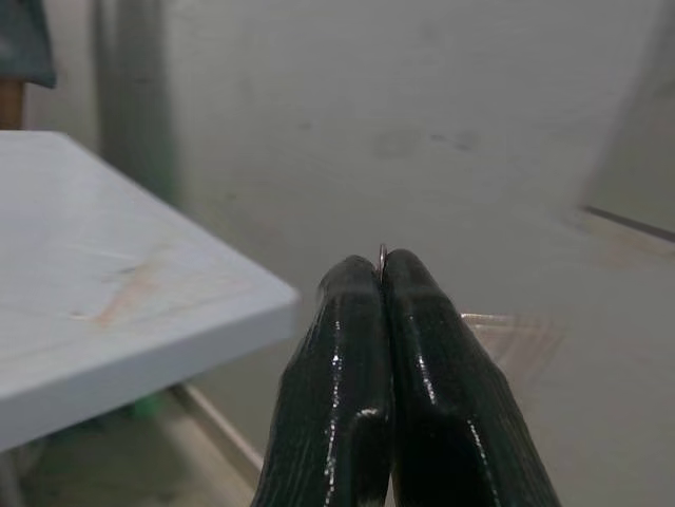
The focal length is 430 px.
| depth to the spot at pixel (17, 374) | 264 mm |
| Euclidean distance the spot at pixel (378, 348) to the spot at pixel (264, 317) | 332 mm |
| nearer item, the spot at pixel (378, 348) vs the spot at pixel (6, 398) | the spot at pixel (378, 348) |
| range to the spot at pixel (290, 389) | 62 mm |
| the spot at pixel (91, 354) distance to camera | 291 mm |
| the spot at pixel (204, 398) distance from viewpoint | 1039 mm |
